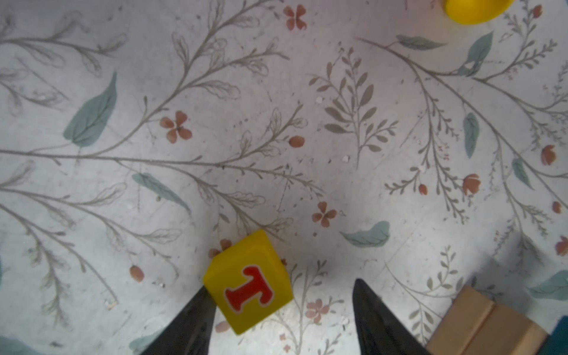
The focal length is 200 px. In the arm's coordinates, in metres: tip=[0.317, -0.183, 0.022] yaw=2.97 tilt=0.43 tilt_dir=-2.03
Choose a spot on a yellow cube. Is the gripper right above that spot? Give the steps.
Yellow cube: at (245, 279)
Spot straight below the gripper: (282, 293)
Offset right in the picture ≈ -0.017 m
Offset up in the picture ≈ 0.011 m
Picture right, in the arm's axes = (cos(yaw), sin(yaw)) = (cos(2.97), sin(2.97)) = (-0.985, 0.171)
Picture up, in the arm's axes = (-sin(yaw), cos(yaw)) = (-0.171, -0.985)
Move = offset right · picture right + offset up · picture up = -0.017 · (-0.985, 0.171) + 0.011 · (-0.171, -0.985) = (0.015, -0.014) m
Target = tip + move = (0.317, -0.183) + (0.015, -0.014) = (0.332, -0.197) m
Length of the move = √(0.015² + (-0.014)²) = 0.021 m
Lined up (within 0.02 m)? 0.021 ≥ 0.02, so no
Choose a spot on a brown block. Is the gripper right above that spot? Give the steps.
Brown block: at (470, 309)
Spot straight below the gripper: (282, 293)
Offset right in the picture ≈ 0.105 m
Offset up in the picture ≈ -0.019 m
Picture right, in the arm's axes = (cos(yaw), sin(yaw)) = (cos(2.97), sin(2.97)) = (-0.985, 0.171)
Picture up, in the arm's axes = (-sin(yaw), cos(yaw)) = (-0.171, -0.985)
Move = offset right · picture right + offset up · picture up = 0.105 · (-0.985, 0.171) + (-0.019) · (-0.171, -0.985) = (-0.100, 0.037) m
Target = tip + move = (0.317, -0.183) + (-0.100, 0.037) = (0.217, -0.146) m
Length of the move = √((-0.100)² + 0.037²) = 0.107 m
Lined up (within 0.02 m)? 0.107 ≥ 0.02, so no
